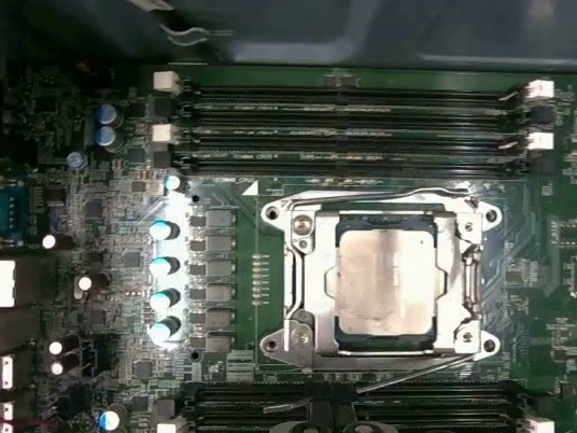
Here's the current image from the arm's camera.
Q: Tell me the distance from the viewpoint to the cpu at pixel 382,280. Answer in meters. Tell me briefly.
A: I'd say 0.175 metres.
Q: i need the depth for point 250,14
Answer in meters. Tell me briefly.
A: Maybe 0.156 metres.
Q: Quick sanity check: point 206,246 more than 0.1 metres out from the camera?
A: Yes.
Q: distance camera point 477,298
Answer in meters. Tell me briefly.
A: About 0.178 metres from the camera.
Q: Determine the distance from the cpu at pixel 382,280 to point 364,182. Answer in meters. Tell me briefly.
A: Close to 0.043 metres.
